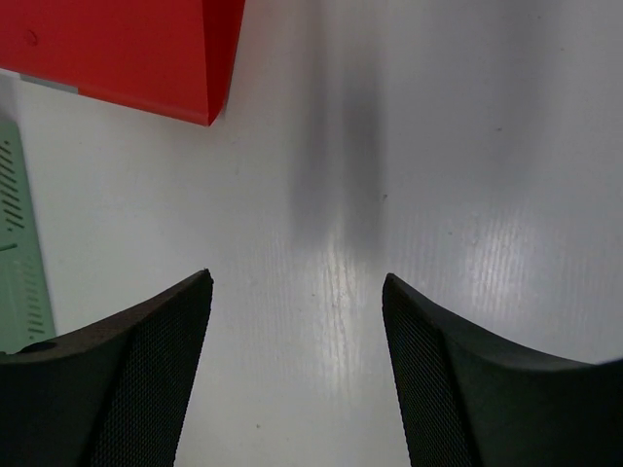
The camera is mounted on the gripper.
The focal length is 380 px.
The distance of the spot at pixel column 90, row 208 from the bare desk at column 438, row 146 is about 23 centimetres.
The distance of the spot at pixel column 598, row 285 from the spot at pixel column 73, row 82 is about 32 centimetres.
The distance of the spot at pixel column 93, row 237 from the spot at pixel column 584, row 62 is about 30 centimetres.
